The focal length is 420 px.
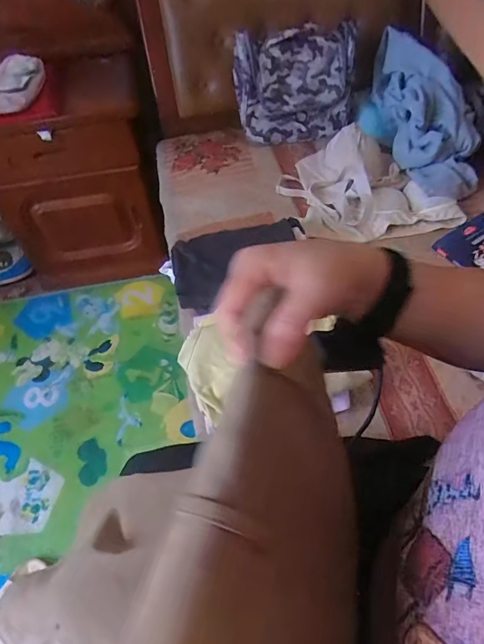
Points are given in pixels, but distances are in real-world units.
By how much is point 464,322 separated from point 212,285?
17.44 inches

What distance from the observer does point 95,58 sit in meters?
1.059

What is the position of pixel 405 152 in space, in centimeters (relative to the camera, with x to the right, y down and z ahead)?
(32.2, -33.5, 82.7)

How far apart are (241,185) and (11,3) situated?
2.348ft

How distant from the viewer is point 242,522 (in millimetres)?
197

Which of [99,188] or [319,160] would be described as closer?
[319,160]

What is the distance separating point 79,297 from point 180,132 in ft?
1.942

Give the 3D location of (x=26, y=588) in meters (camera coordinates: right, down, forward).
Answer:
(-0.231, 0.287, 0.452)

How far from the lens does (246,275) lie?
263 millimetres

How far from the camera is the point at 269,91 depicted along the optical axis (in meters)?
0.880

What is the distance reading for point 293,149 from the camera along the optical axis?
3.144ft

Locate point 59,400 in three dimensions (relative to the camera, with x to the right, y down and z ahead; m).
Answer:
(-0.486, 0.210, 1.116)

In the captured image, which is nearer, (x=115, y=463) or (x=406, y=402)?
(x=406, y=402)

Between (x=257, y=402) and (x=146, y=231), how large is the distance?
104.0 centimetres

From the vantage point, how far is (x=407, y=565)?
25.9 centimetres

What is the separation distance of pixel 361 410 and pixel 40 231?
102.8 centimetres

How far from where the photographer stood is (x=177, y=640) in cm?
16.7

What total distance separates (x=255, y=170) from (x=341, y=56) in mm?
274

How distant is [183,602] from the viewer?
6.85 inches

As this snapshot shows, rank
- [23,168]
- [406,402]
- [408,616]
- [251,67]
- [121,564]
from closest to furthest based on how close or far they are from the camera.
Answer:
[408,616], [121,564], [406,402], [251,67], [23,168]

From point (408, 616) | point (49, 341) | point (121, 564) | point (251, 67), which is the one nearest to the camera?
point (408, 616)

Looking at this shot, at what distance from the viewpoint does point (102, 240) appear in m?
1.212

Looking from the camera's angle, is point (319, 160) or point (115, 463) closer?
point (319, 160)
